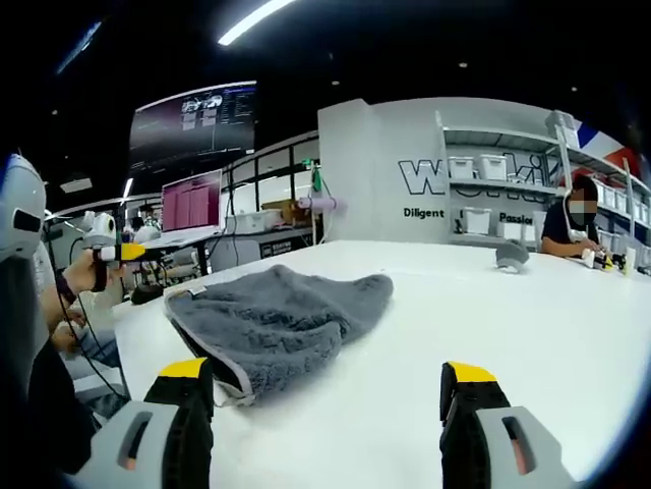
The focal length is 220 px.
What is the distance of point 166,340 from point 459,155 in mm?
2878

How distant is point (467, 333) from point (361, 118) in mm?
2959

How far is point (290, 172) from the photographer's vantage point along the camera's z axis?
3.822 metres

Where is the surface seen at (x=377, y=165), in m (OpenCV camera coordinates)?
(0.664, -1.273, 2.586)

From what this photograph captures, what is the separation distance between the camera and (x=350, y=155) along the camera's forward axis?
2.598 m

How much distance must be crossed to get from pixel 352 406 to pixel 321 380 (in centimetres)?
4.7

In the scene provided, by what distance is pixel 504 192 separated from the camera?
182.6 cm

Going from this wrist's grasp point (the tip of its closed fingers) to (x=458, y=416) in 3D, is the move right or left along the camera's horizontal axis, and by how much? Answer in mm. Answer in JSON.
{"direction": "right", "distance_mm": 38}

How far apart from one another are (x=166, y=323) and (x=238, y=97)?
83.2 cm

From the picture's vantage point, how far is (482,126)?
174.1 centimetres

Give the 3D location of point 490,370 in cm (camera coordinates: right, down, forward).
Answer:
(17.6, 11.7, 15.9)

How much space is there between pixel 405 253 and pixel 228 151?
79.4 centimetres

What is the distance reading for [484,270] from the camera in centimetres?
50.5

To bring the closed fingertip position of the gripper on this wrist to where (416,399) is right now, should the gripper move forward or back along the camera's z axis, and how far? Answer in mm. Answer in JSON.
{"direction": "forward", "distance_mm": 24}

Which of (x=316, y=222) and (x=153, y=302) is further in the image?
(x=316, y=222)

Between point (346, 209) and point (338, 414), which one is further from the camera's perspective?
point (346, 209)

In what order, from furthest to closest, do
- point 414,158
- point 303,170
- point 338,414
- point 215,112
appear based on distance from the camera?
1. point 303,170
2. point 414,158
3. point 215,112
4. point 338,414

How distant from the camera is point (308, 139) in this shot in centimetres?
347.6

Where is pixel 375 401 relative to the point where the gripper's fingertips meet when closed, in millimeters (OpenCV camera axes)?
(31, 69, 31)

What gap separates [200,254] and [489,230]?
2.797m

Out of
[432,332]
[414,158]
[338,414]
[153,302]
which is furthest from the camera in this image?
[414,158]

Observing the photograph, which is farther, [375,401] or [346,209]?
[346,209]

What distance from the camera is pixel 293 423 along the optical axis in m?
0.138

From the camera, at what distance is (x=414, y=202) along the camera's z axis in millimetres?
2482

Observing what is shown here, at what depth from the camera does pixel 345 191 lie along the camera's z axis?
2.745m

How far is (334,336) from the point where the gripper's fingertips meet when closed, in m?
0.091

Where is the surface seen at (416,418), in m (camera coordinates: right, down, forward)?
(0.073, 0.128, 0.131)
